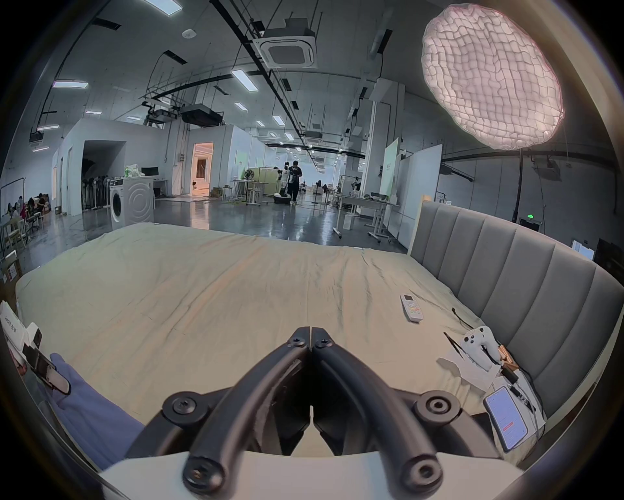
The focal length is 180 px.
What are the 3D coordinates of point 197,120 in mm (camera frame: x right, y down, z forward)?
(-4256, -4793, 4827)

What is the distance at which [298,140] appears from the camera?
673.5cm

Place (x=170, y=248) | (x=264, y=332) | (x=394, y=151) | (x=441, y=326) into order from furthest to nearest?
(x=394, y=151) → (x=170, y=248) → (x=441, y=326) → (x=264, y=332)

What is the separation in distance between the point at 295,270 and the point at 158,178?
7873 mm

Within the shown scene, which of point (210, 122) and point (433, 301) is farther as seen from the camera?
point (210, 122)

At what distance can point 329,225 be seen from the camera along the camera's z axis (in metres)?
3.994

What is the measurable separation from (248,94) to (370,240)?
21.889 feet

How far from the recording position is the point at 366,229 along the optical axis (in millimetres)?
4171

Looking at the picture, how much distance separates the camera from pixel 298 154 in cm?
650.7

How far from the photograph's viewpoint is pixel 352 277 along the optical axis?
68.2cm

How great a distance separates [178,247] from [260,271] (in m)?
0.442

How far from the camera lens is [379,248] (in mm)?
2831

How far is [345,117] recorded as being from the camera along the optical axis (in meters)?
6.182

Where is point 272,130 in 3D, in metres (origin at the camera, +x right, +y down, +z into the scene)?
(-1.661, -4.941, 6.518)

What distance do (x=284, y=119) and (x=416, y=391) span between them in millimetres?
8210

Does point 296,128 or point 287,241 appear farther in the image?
point 296,128

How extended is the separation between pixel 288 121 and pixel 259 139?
4.723ft

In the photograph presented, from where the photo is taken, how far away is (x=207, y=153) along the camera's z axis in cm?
593.3

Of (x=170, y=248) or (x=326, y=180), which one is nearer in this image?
(x=170, y=248)

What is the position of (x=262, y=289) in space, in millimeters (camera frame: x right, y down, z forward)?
(-148, 117, 530)

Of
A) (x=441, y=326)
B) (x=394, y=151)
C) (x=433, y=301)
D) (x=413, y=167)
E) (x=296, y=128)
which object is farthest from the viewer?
(x=296, y=128)

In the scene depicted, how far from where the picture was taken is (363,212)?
18.805ft

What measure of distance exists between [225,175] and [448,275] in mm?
7246
